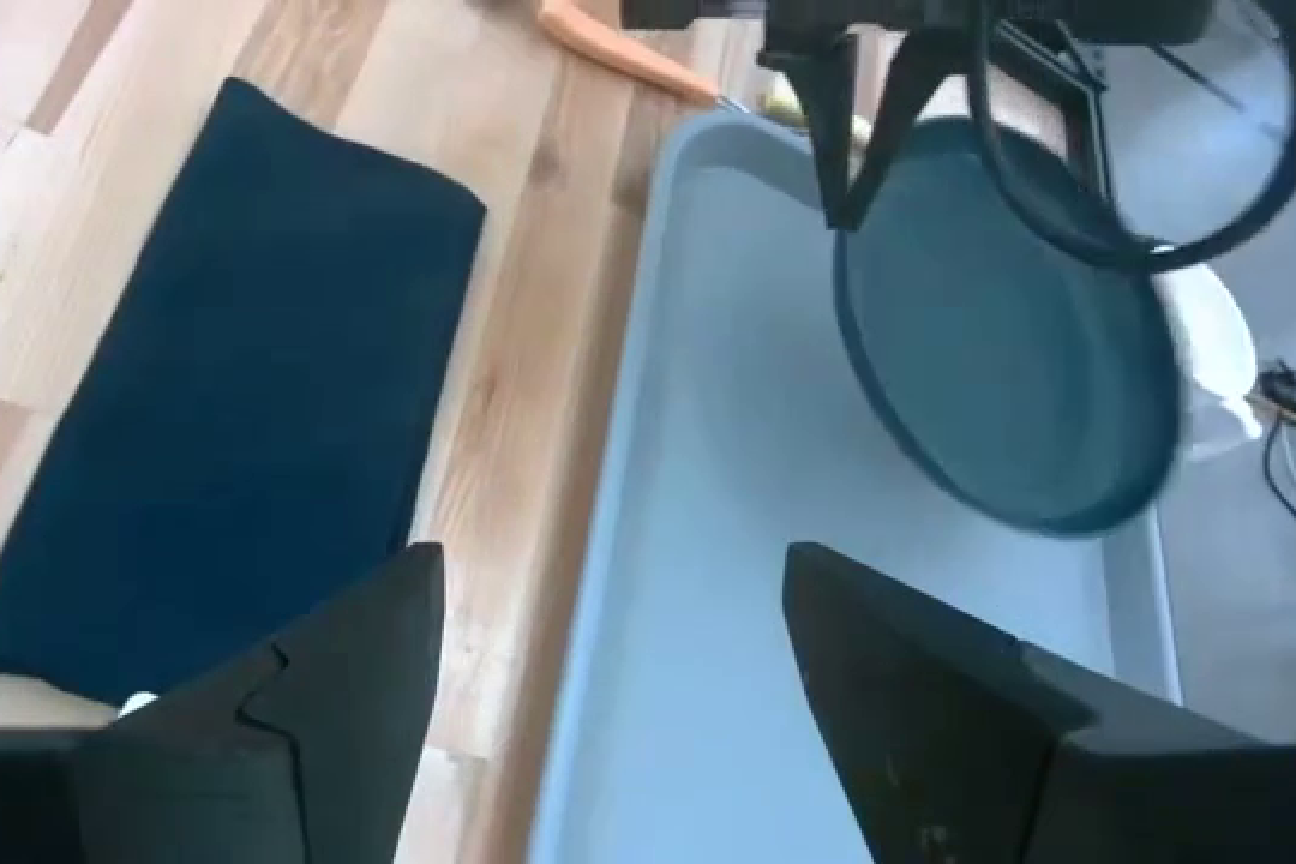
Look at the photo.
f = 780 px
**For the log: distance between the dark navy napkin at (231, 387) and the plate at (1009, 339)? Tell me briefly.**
roughly 32.9 cm

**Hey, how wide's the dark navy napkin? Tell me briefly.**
It measures about 12.2 cm.

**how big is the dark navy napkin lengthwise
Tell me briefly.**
Roughly 22.9 cm at its longest.

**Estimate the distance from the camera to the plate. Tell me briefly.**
Somewhere near 34.7 cm.

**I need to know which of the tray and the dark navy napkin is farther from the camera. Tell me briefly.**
The tray, I'd say.

